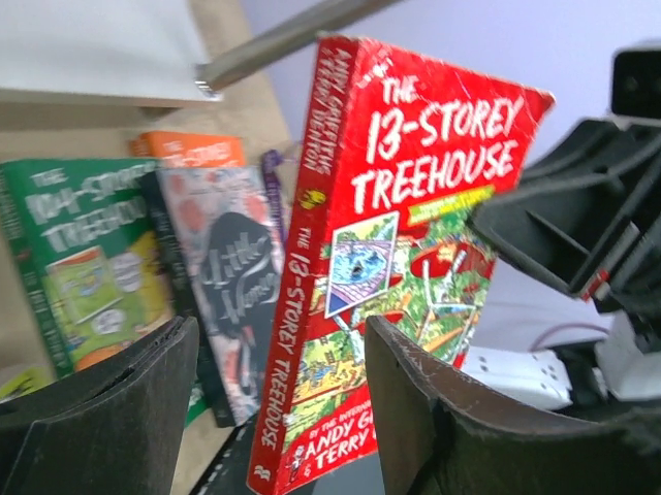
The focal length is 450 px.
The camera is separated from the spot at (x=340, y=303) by 7.1in.
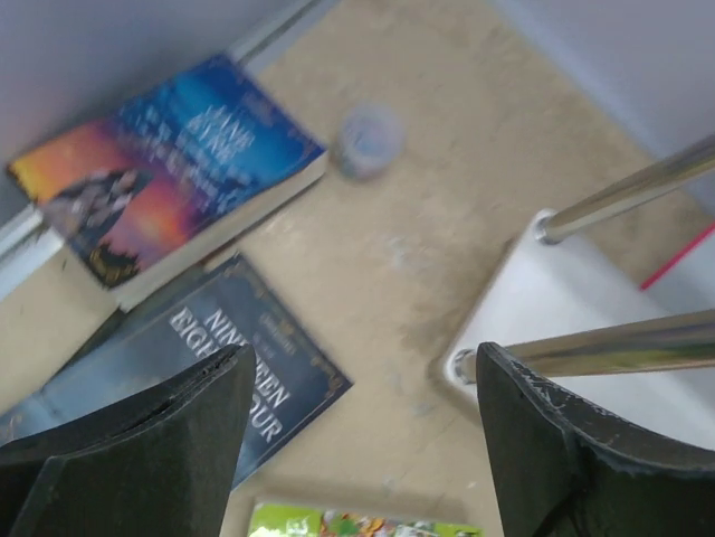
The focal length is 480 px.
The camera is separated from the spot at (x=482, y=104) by 21.8in.
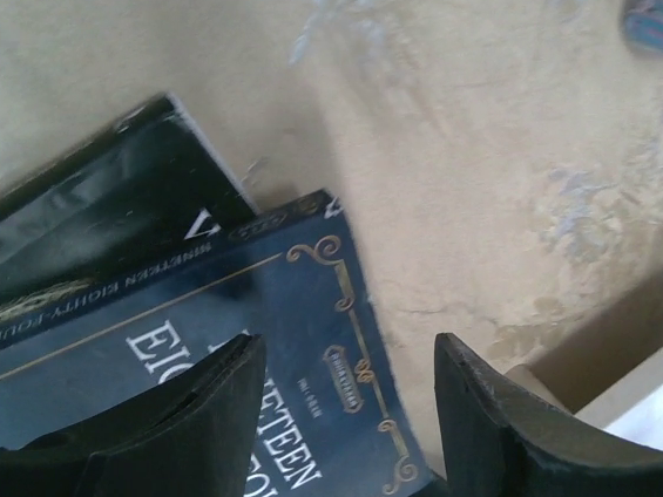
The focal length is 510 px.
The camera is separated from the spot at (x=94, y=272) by 6.3in.
